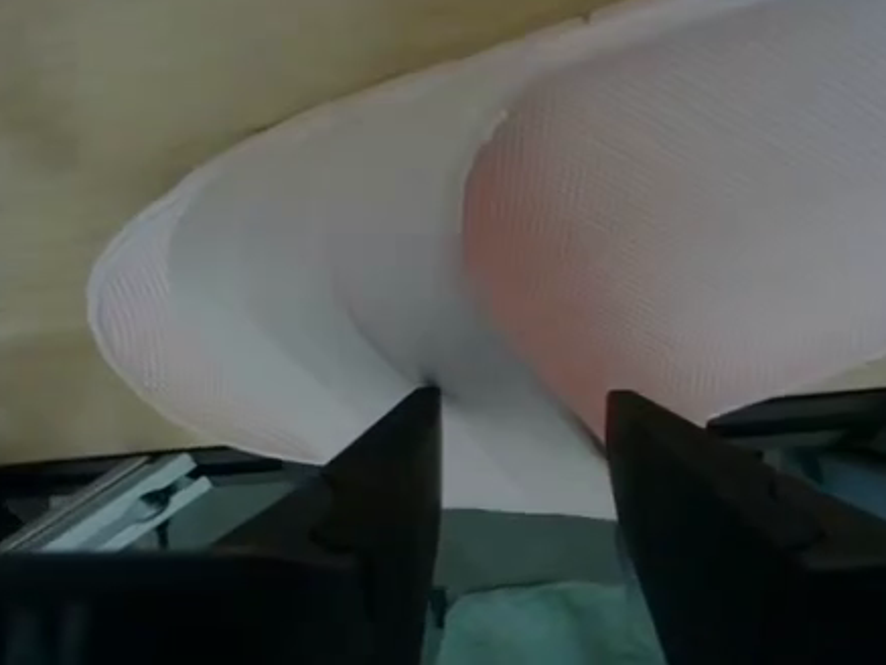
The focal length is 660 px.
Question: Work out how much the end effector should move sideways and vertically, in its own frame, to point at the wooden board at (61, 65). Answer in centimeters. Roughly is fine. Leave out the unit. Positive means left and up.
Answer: 10, 6

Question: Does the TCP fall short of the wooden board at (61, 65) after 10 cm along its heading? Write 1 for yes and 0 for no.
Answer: 0

